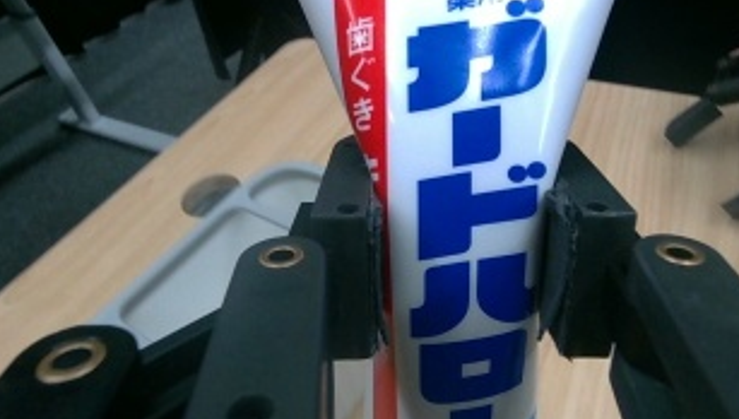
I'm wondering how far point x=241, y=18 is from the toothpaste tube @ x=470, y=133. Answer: Just about 141.3 cm.
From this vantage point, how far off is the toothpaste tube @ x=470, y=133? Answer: That's 8.3 cm.
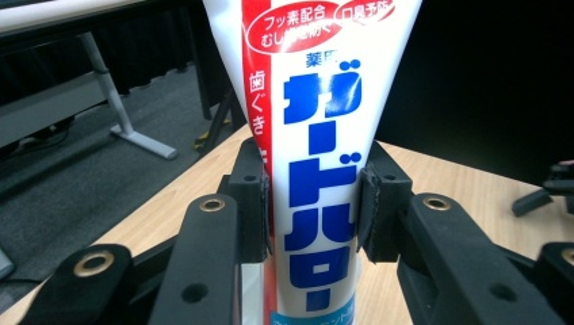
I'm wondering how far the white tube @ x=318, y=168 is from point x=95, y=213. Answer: Just about 138.4 cm.
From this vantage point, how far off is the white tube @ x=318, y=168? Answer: That's 8.8 cm.
